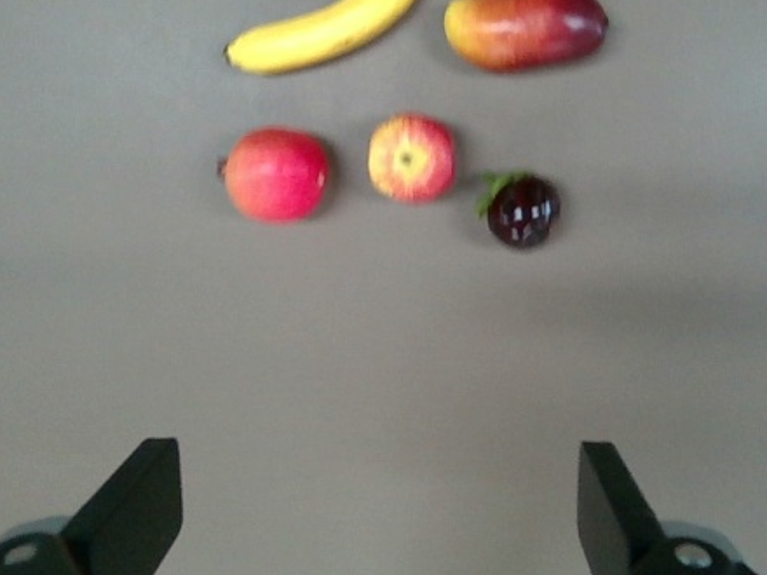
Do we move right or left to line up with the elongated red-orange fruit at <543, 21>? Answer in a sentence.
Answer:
To bring the tool in line with the elongated red-orange fruit at <543, 21>, nudge it right.
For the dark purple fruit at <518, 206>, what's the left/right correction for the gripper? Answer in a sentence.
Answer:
Relative to the jaws, the side-to-side position of the dark purple fruit at <518, 206> is 8.4 cm to the right.
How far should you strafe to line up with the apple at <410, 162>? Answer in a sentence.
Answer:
The arm's lateral step to align the jaws with the apple at <410, 162> is 0.1 cm to the right.
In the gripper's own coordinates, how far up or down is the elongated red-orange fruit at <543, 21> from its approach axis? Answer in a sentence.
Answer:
The up/down offset of the elongated red-orange fruit at <543, 21> from the tool axis, in the gripper's frame, is 17.9 cm up.
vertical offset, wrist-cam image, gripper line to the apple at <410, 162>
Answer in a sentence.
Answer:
The vertical component of the apple at <410, 162>'s offset from the gripper axis, in the wrist image, is 7.6 cm up.
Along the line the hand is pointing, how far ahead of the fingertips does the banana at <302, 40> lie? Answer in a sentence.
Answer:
The banana lies ahead of the gripper tips, along the gripper axis, by 37.7 cm.
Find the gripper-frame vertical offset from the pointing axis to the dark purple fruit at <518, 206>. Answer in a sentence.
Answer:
In gripper coordinates, the vertical correction needed to align with the dark purple fruit at <518, 206> is 4.3 cm up.
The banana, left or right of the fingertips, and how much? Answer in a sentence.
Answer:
The horizontal offset in the image from the tool tip to the banana is 8.4 cm to the left.
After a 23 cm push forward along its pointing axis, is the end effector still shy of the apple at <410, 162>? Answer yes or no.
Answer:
Yes
